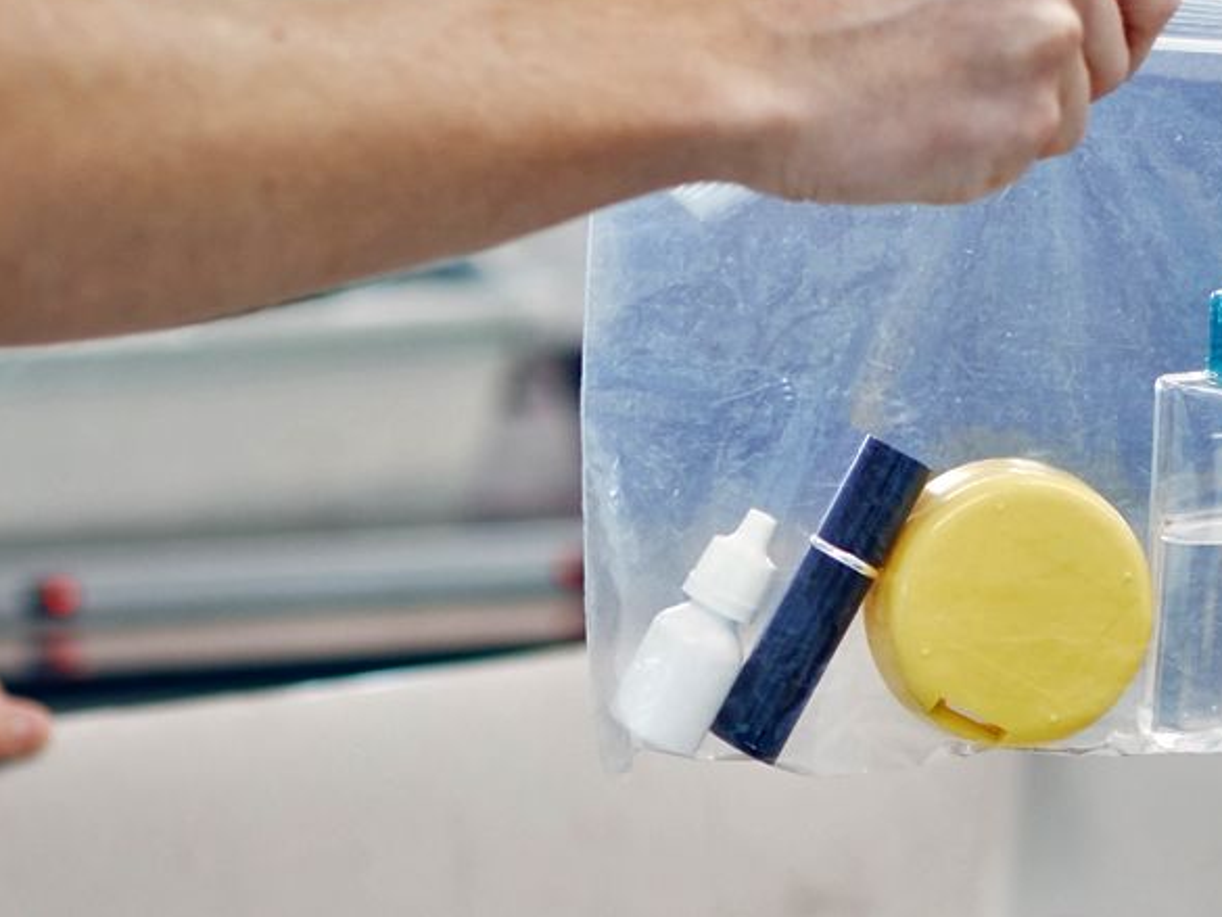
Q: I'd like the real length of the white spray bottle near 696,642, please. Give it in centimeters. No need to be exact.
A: 6 centimeters
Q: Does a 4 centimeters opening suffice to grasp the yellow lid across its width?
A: No
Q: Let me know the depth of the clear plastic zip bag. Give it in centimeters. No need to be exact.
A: 82 centimeters
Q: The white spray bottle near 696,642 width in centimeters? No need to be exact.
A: 2 centimeters
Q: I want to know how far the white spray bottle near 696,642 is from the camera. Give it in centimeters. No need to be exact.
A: 77 centimeters
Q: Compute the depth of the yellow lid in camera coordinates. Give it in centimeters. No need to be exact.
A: 76 centimeters
